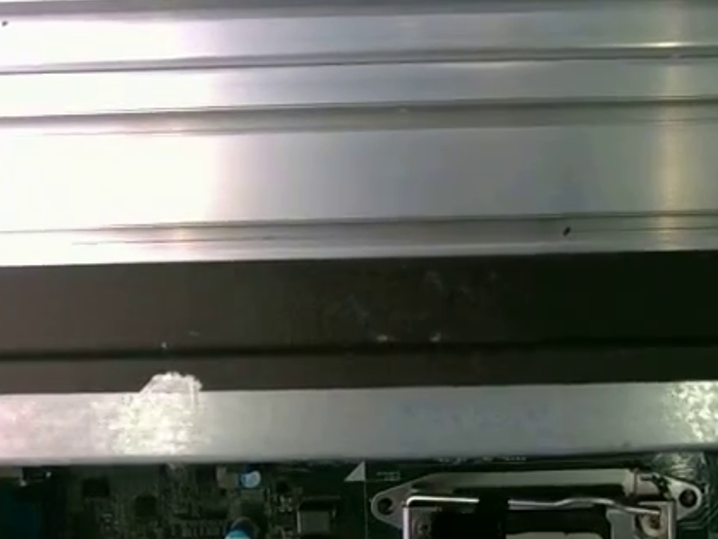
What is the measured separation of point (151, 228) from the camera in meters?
0.244

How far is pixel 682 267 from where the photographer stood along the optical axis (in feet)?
0.193

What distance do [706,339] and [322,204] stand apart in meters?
0.189

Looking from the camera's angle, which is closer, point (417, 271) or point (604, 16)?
point (417, 271)

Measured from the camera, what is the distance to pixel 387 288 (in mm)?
61

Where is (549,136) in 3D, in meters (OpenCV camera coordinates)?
(0.067, -0.047, 0.233)

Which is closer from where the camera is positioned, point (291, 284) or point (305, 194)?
point (291, 284)

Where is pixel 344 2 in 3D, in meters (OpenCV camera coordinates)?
(-0.005, -0.090, 0.229)

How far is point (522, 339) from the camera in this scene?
0.060m

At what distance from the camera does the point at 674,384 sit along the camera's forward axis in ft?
0.194

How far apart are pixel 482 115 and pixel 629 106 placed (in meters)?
0.051

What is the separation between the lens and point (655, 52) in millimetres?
224

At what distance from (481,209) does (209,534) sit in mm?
139

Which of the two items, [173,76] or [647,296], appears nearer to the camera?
[647,296]

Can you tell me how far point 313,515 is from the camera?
0.686ft

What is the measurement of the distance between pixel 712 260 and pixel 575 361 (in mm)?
15

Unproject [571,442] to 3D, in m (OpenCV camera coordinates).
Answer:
(0.020, 0.016, 0.060)

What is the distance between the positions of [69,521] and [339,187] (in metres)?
0.138

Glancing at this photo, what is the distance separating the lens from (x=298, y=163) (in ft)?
0.787

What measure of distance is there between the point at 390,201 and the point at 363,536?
0.365ft

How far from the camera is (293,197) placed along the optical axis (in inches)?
9.48
